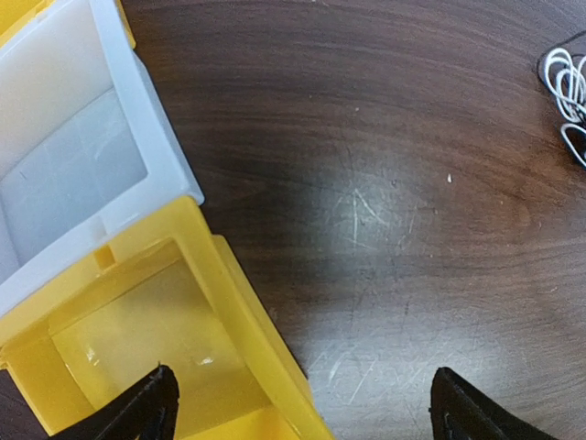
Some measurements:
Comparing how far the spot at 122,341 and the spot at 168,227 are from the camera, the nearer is the spot at 168,227.
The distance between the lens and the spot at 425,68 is 18 centimeters.
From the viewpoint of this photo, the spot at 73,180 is 16 centimeters away.
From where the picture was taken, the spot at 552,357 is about 18 centimeters away.
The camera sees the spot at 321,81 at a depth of 17 centimeters.
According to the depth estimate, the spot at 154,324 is 16 centimeters from the camera.
